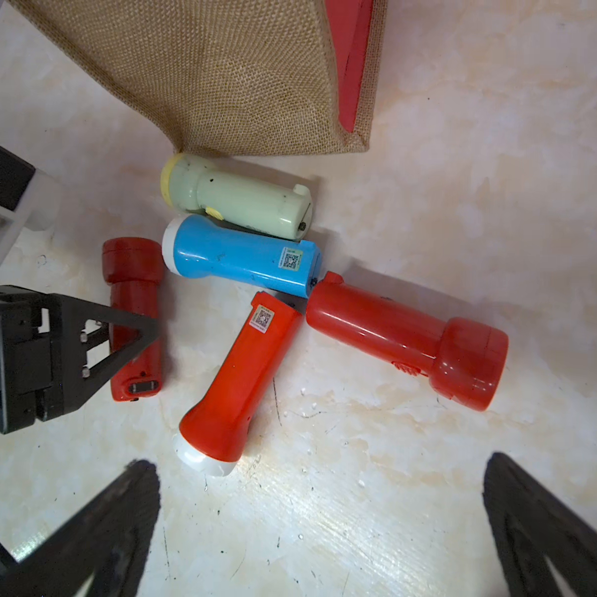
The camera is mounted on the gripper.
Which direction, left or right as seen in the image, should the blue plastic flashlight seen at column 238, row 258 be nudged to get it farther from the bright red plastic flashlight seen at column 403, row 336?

left

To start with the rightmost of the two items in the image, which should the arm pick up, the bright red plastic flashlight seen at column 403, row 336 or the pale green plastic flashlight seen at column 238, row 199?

the bright red plastic flashlight

